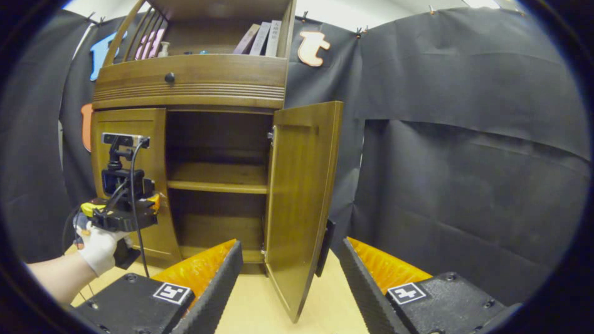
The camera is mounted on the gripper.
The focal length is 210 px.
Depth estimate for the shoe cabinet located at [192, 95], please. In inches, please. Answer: 15.4 in
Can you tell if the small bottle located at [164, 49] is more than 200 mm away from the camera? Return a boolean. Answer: True
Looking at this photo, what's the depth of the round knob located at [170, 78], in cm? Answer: 35.3 cm
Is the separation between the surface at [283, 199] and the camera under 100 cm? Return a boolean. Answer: True
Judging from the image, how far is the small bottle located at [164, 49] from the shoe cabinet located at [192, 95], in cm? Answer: 50.8 cm
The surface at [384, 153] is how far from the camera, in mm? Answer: 958 mm
